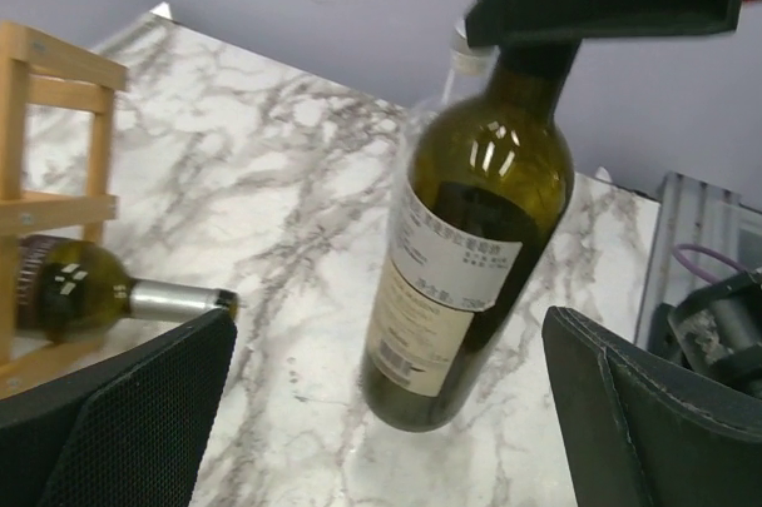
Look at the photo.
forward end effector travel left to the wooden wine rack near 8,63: 205 millimeters.
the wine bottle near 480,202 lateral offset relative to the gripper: 34 millimeters right.
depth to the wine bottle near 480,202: 216 millimeters.
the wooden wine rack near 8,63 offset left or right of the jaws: 227 millimeters left.
